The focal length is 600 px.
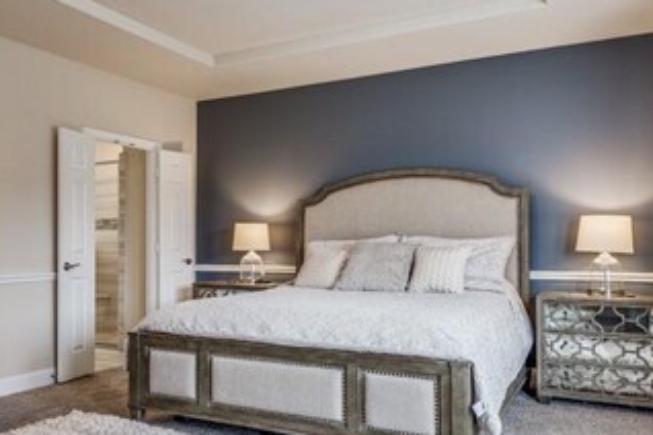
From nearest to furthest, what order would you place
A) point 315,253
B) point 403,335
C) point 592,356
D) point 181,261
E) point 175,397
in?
1. point 403,335
2. point 175,397
3. point 592,356
4. point 315,253
5. point 181,261

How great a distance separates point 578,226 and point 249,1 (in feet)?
9.25

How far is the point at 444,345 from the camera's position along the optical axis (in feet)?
8.85

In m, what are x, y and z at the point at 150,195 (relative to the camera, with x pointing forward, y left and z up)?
(5.43, 1.63, 0.19)

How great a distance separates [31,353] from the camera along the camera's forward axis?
4.27 m

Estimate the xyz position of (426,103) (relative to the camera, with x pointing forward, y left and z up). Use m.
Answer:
(5.07, -0.82, 0.94)

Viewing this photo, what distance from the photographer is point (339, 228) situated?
5190 mm

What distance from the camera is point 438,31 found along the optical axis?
426 cm

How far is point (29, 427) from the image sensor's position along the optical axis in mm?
3231

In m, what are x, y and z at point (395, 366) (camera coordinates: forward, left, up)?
(2.77, -0.31, -0.70)

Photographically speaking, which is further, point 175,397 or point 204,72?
point 204,72

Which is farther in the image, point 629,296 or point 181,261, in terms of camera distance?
point 181,261

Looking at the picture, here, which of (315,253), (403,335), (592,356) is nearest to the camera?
(403,335)

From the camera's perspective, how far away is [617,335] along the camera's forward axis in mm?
3885

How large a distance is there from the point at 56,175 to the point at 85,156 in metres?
0.30

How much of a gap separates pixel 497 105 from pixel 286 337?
279cm

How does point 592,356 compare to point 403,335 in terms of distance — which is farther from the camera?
point 592,356

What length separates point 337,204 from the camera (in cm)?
524

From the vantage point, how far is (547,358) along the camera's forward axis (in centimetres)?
405

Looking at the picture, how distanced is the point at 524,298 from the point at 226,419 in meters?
2.44

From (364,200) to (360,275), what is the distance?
99cm

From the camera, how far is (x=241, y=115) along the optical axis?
5842 mm

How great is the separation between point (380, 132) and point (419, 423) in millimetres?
3033
